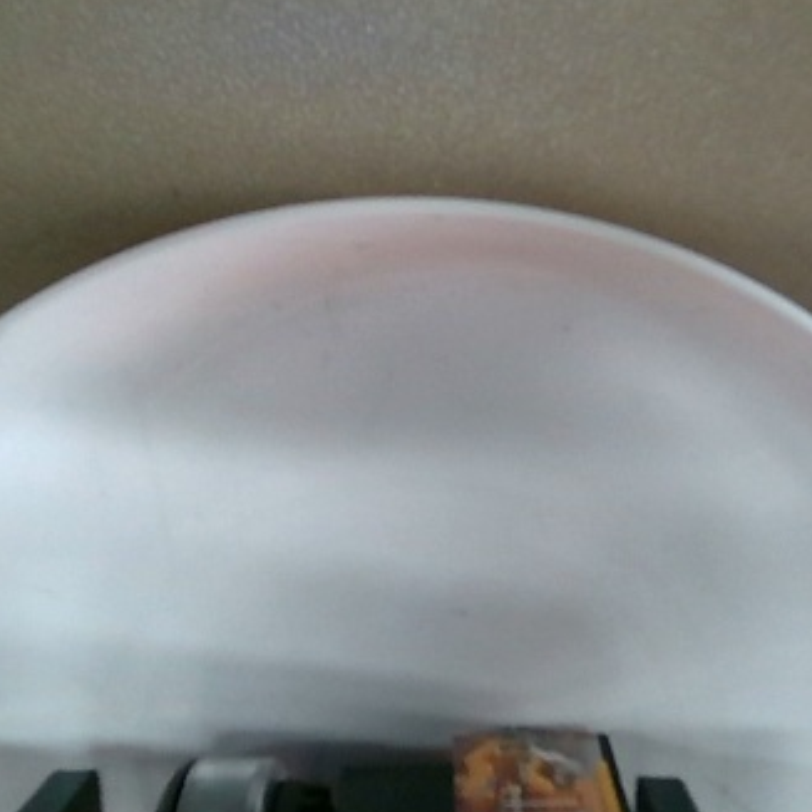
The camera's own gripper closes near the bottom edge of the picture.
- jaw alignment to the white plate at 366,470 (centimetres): 0.0 to the left, 6.0 up
